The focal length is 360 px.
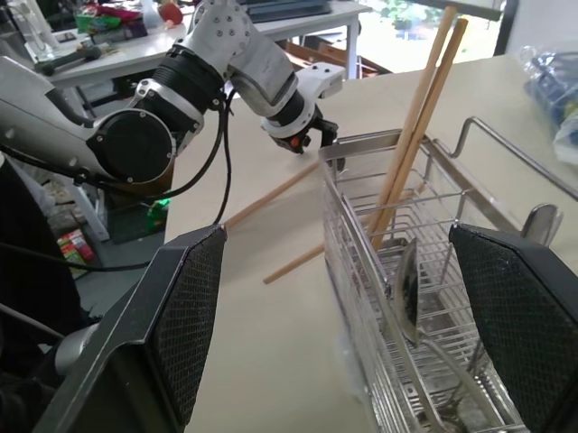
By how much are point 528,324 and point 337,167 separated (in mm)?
212

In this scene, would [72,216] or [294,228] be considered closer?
[294,228]

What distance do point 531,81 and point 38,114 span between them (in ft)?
2.191

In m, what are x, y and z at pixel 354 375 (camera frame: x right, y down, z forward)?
(0.056, 0.127, 0.283)

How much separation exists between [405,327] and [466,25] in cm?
20.5

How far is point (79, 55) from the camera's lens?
1.081 metres

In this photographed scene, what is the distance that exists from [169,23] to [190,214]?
4.060 feet

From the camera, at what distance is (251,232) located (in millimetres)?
428

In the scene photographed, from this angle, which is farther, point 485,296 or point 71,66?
point 71,66

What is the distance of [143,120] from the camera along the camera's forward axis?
0.940 feet

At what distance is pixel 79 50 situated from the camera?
3.541 feet

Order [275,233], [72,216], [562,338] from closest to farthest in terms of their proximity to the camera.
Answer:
1. [562,338]
2. [275,233]
3. [72,216]

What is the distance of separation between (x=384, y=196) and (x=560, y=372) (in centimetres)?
21.6

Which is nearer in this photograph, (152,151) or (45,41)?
(152,151)

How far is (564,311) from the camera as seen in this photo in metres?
0.062

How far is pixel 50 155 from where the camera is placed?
284 millimetres

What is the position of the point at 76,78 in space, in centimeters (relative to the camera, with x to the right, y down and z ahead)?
(-61.0, -40.7, 103.8)

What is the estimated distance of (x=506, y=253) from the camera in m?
0.076

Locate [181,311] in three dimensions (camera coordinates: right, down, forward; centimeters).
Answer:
(-1.9, 1.8, 6.7)

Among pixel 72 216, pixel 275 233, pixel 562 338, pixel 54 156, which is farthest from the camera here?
pixel 72 216

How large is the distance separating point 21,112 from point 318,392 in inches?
12.25

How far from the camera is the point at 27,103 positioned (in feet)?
0.879

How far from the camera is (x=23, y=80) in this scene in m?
0.269
